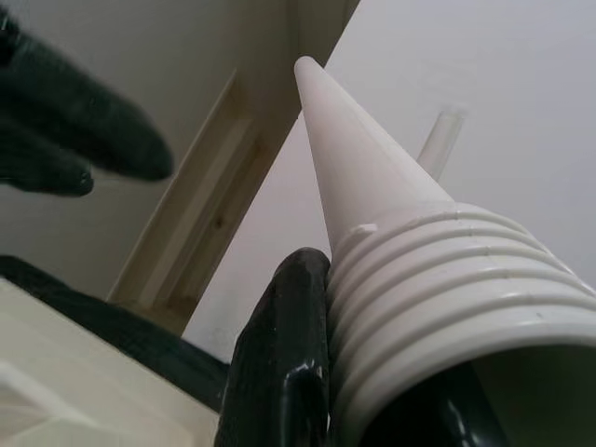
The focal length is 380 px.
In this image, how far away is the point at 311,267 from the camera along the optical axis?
2.76 inches

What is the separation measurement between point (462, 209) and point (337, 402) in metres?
0.04

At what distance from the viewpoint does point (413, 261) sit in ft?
0.20

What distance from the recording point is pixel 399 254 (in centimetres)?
6.2

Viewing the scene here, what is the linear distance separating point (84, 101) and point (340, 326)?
0.340 feet

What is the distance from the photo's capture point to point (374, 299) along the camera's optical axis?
6.1 centimetres

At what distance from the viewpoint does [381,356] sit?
57 mm

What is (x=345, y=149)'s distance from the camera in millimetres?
106

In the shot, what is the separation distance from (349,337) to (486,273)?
0.02m

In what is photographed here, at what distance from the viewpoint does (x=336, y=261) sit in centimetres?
7.4

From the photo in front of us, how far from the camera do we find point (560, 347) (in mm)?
65

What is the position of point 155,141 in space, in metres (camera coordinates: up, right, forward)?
(0.028, -0.052, 0.138)

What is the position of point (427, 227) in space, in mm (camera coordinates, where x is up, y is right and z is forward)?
(-2, 22, 64)

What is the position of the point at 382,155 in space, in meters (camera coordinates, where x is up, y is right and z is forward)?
(0.017, 0.022, 0.099)

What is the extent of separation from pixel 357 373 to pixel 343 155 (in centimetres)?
6.2

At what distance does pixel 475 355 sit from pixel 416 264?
0.02m

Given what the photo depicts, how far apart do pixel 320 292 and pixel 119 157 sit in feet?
0.31

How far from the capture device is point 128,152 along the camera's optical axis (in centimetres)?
12.8
